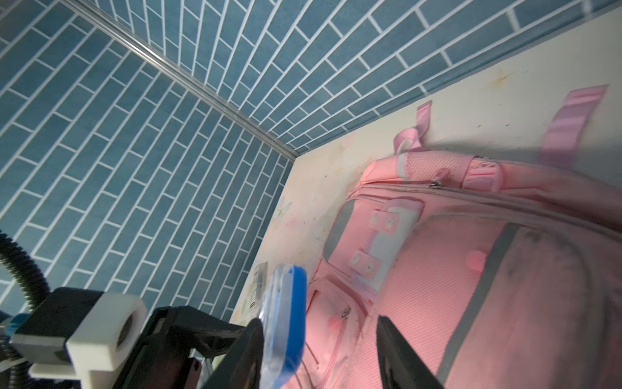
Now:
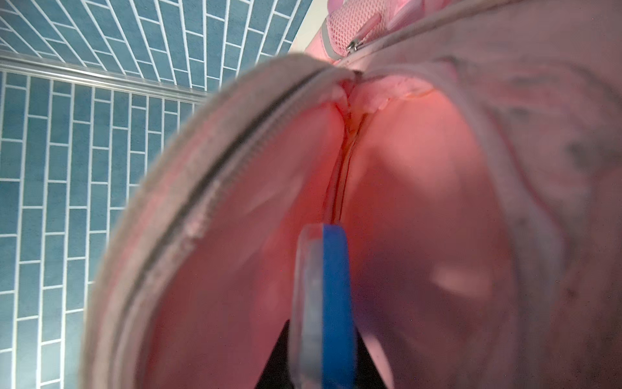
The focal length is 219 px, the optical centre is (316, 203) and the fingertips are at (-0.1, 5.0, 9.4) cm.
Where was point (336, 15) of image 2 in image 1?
[414, 155]
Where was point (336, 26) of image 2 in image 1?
[411, 160]
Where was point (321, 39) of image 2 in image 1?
[396, 162]
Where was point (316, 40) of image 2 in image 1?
[391, 160]
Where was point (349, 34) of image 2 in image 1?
[420, 169]
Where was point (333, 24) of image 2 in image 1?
[410, 158]
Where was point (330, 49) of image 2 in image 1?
[402, 170]
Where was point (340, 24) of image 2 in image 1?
[416, 161]
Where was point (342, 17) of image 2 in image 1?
[418, 158]
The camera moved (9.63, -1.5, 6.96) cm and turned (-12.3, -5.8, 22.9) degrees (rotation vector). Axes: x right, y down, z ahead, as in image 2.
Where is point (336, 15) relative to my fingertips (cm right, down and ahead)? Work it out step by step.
In image 1: (414, 155)
Lens distortion: small
Corrected for the turn = (414, 155) rotated by (12.3, 5.8, -22.9) degrees = (411, 54)
Disparity in x = 411 − 336 = 75 px
Pixels from centre = 411 − 316 = 95 px
Depth = (focal length × move right − pixels from centre × move ahead) / disparity = (219 × 9.63 − 95 × 6.96) / 75 = (2108.97 − 661.2) / 75 = 1447.77 / 75 = 19.3 cm
Right of the camera ≈ 1.8 cm
Down from the camera ≈ -15.6 cm
Offset = (right, down, depth) − fingertips = (1.8, -15.6, 19.3) − (-0.1, 5.0, 9.4) = (1.9, -20.6, 9.9) cm
Would closing now pinch that exact spot? no
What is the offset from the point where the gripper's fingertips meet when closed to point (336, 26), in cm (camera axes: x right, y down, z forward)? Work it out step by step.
In image 1: (411, 160)
Lens distortion: small
Corrected for the turn = (411, 160) rotated by (12.3, 5.8, -22.9) degrees = (410, 61)
Disparity in x = 410 − 336 = 74 px
Pixels from centre = 410 − 316 = 94 px
Depth = (focal length × move right − pixels from centre × move ahead) / disparity = (219 × 9.63 − 94 × 6.96) / 74 = (2108.97 − 654.24) / 74 = 1454.73 / 74 = 19.7 cm
Right of the camera ≈ 1.8 cm
Down from the camera ≈ -14.9 cm
Offset = (right, down, depth) − fingertips = (1.8, -14.9, 19.7) − (-0.1, 5.0, 9.4) = (1.9, -19.9, 10.3) cm
Would closing now pinch that exact spot? no
